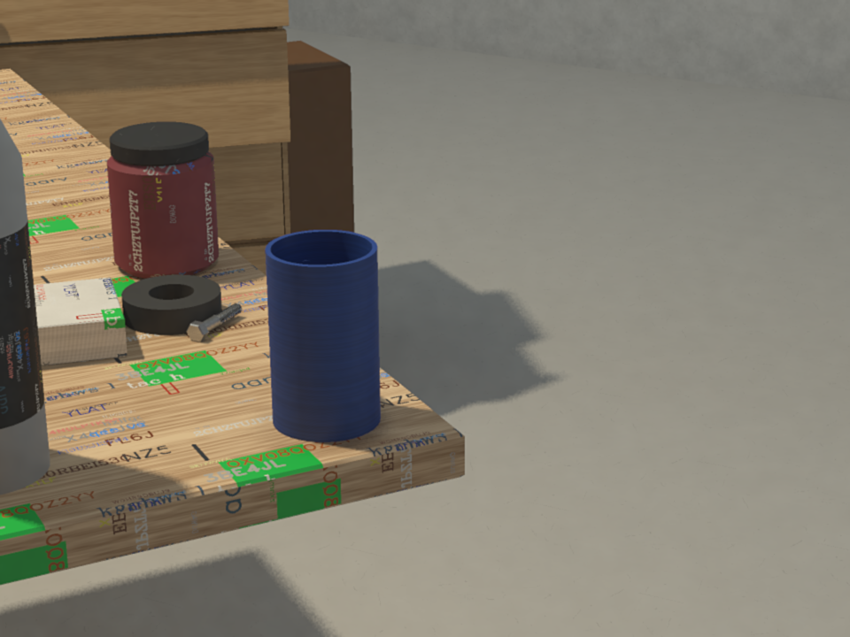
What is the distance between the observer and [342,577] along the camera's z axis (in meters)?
2.311

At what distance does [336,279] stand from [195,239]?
1.052 feet

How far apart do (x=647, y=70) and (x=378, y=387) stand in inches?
148.65

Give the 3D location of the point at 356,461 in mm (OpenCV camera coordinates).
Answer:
(-40, 84, 1065)

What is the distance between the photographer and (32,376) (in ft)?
3.347

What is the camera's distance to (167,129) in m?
1.354

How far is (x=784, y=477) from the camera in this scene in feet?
8.416

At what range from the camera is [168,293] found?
128.7 cm

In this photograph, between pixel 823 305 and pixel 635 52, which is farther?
pixel 635 52

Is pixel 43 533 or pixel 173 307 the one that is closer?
pixel 43 533

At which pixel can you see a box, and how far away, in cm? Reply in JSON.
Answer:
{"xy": [80, 321], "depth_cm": 119.4}

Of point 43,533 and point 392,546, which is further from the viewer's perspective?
point 392,546

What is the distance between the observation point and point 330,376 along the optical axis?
1068 mm

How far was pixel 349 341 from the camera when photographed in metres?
1.064

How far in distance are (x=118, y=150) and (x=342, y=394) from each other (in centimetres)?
34.7

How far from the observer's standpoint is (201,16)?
7.541ft

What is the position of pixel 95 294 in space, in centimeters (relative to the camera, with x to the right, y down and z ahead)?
(-22.6, -1.7, 124.1)

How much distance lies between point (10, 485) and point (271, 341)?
174 millimetres
